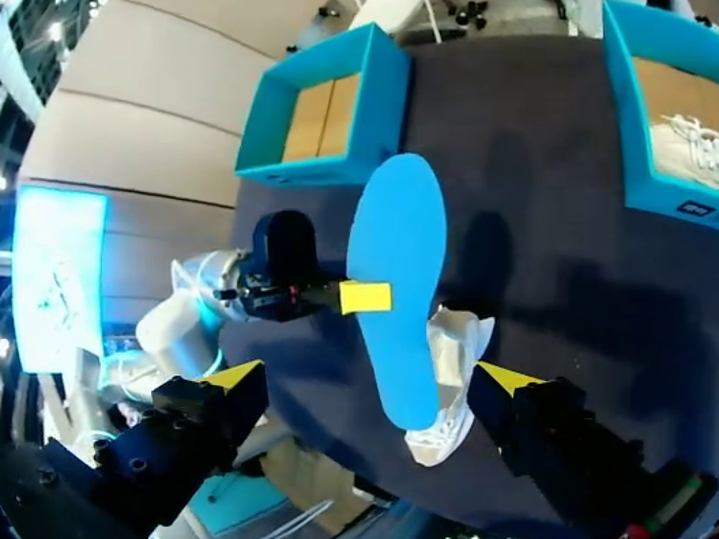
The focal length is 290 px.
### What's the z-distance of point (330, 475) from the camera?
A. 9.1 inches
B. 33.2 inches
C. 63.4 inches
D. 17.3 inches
C

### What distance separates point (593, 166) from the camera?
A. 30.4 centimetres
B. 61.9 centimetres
A

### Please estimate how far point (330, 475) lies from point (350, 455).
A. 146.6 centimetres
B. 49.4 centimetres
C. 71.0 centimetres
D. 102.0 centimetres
A

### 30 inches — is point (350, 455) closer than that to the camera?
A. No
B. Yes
B

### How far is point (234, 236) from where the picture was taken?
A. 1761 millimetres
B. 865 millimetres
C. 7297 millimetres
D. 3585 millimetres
B

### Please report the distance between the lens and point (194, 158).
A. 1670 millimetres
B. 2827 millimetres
A

